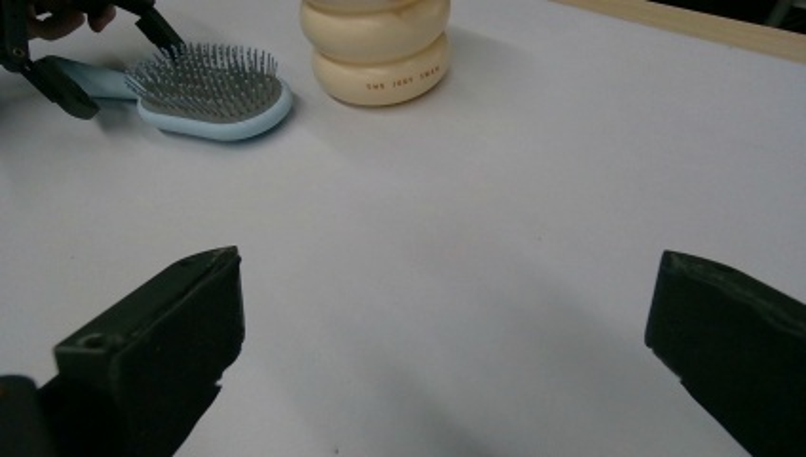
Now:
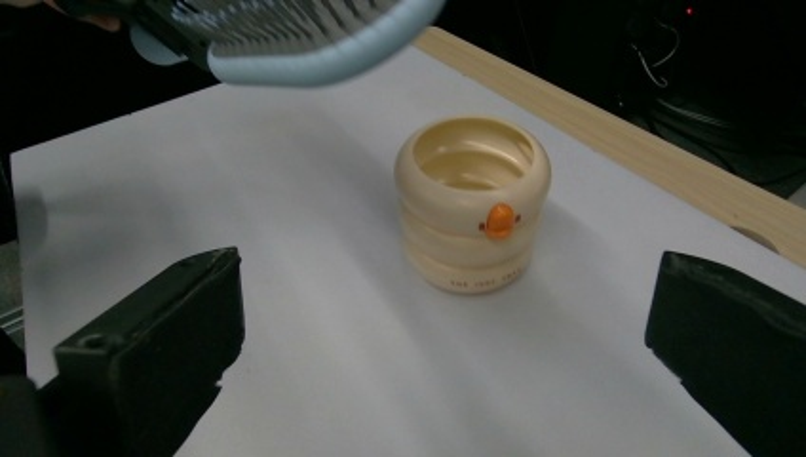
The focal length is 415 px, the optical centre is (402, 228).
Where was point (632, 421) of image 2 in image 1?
[565, 171]
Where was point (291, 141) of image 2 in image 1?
[193, 29]
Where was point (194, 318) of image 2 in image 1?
on the gripper
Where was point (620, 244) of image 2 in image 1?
[539, 50]
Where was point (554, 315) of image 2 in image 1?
[479, 109]
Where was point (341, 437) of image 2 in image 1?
[263, 239]
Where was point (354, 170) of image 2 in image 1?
[263, 39]
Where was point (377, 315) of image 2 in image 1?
[295, 140]
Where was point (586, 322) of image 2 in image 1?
[512, 109]
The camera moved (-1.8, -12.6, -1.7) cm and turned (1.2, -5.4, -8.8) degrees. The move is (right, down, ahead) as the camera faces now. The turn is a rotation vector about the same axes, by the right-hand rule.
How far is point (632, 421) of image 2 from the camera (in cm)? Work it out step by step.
Same point in image 1: (565, 171)
Lens distortion: small
With the camera's turn undone = (565, 171) rotated by (-1.2, 5.4, 8.8) degrees = (618, 207)
Shift in y = 207 − 421 = -214 px
Pixels from centre = 207 − 228 = -21 px
Depth = (focal length × move down − pixels from centre × move ahead) / shift = (415 × (-12.6) − (-21) × (-1.7)) / (-214) = (-5229 − 35.7) / (-214) = -5264.7 / (-214) = 24.6 cm
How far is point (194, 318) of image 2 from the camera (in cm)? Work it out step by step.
Same point in image 1: it moves with the camera, so can't triangulate
Depth by eye ≈ 7.0 cm
